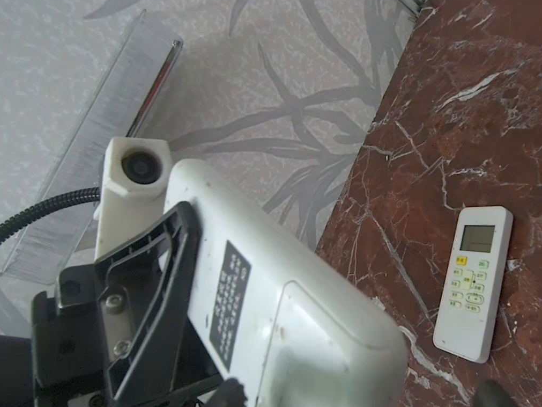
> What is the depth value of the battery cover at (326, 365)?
Approximately 0.084 m.
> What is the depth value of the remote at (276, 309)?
Approximately 0.102 m.
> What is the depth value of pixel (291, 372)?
Approximately 0.096 m.
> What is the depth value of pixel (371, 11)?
Approximately 0.671 m.
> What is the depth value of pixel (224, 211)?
Approximately 0.132 m.
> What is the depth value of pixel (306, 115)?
Approximately 0.686 m.
